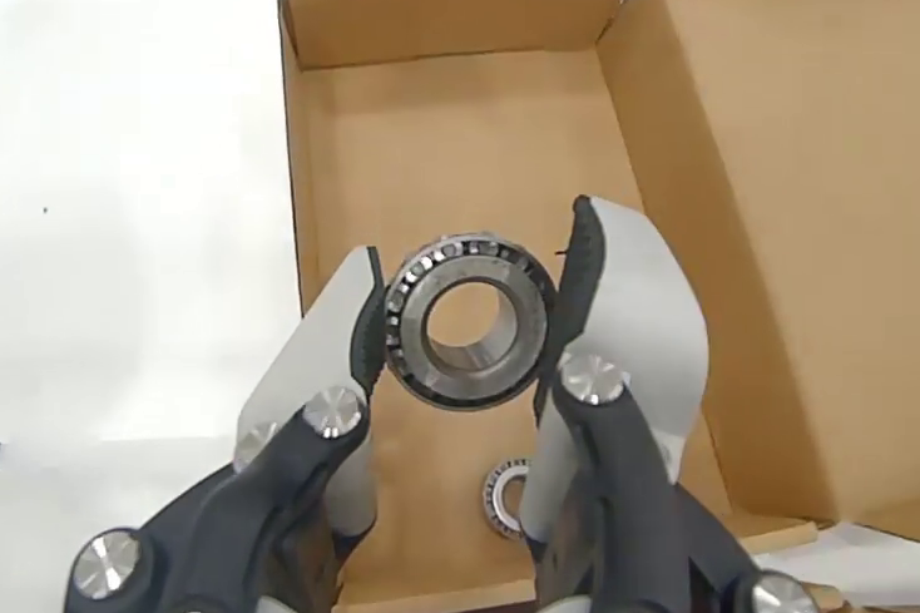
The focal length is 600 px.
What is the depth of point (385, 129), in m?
0.368
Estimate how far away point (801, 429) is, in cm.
25.8
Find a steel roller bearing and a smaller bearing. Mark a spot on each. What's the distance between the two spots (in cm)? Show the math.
Steel roller bearing: at (480, 372), depth ≈ 13.2 cm
Smaller bearing: at (496, 483), depth ≈ 29.4 cm
Gap across the image ≈ 9.1 cm
Depth gap = 29.4 - 13.2 = 16.2 cm
Total distance = √(gap across the image² + depth gap²) = √(9.1² + 16.2²) = 18.6 cm
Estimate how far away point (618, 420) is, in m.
0.082
